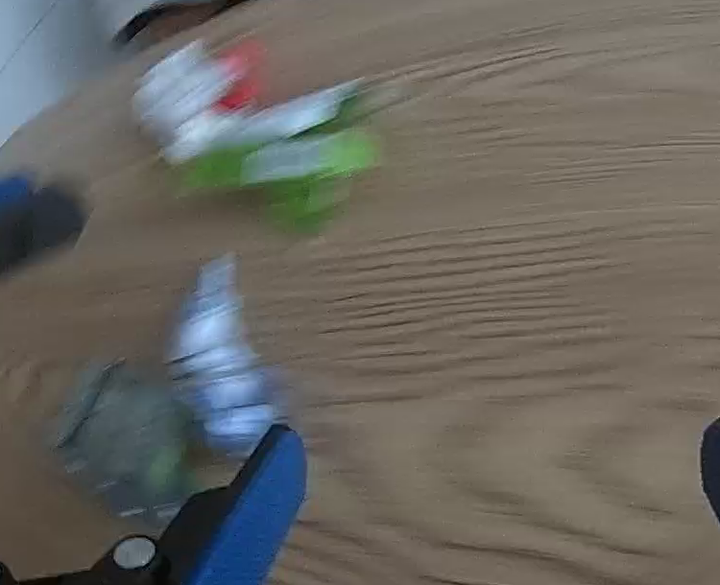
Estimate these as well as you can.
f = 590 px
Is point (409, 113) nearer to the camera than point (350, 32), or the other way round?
point (409, 113)

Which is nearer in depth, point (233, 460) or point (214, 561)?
point (214, 561)

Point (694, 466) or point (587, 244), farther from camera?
point (587, 244)

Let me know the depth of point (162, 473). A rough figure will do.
24 centimeters

